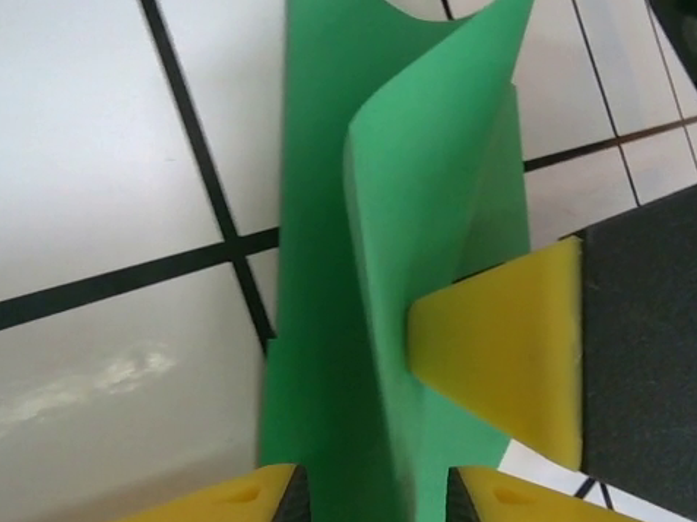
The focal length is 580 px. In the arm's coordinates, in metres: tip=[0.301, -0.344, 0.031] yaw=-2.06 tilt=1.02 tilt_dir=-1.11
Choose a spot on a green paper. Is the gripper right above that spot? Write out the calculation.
Green paper: at (338, 417)
Going straight down, the gripper lands at: (297, 487)
Offset right in the picture ≈ 0.009 m
Offset up in the picture ≈ 0.014 m
Picture right, in the arm's axes = (cos(yaw), sin(yaw)) = (cos(-2.06), sin(-2.06)) = (-0.470, -0.883)
Picture up, in the arm's axes = (-sin(yaw), cos(yaw)) = (0.883, -0.470)
Move = offset right × picture right + offset up × picture up = 0.009 × (-0.470, -0.883) + 0.014 × (0.883, -0.470) = (0.008, -0.015) m
New position = tip + move = (0.301, -0.344) + (0.008, -0.015) = (0.309, -0.359) m
Length of the move = √(0.008² + (-0.015)²) = 0.017 m
Lined up (within 0.02 m)? 0.017 < 0.02, so yes
